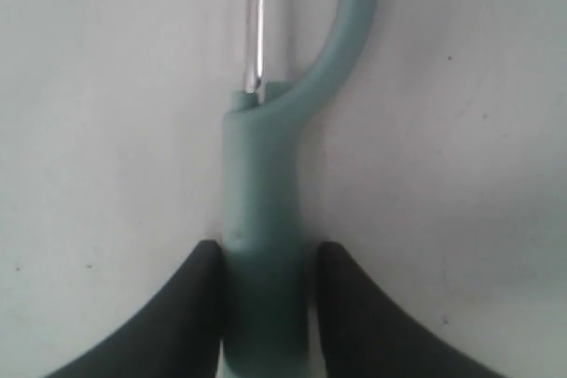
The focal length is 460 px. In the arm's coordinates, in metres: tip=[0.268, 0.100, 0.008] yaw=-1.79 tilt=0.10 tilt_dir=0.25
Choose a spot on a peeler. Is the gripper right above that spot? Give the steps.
Peeler: at (261, 185)
Going straight down, the gripper lands at: (265, 276)
Error right in the image ~ -0.001 m
Error up in the image ~ 0.029 m
Image right, in the arm's axes = (cos(yaw), sin(yaw)) = (cos(-1.79), sin(-1.79)) = (-0.217, -0.976)
Image up, in the arm's axes = (-sin(yaw), cos(yaw)) = (0.976, -0.217)
Move = error right * image right + error up * image up = -0.001 * (-0.217, -0.976) + 0.029 * (0.976, -0.217) = (0.029, -0.005) m
New position = tip + move = (0.268, 0.100) + (0.029, -0.005) = (0.297, 0.095) m
Distance to move = sqrt(0.029**2 + (-0.005)**2) = 0.029 m
Lined up (within 0.02 m)? 0.029 >= 0.02, so no
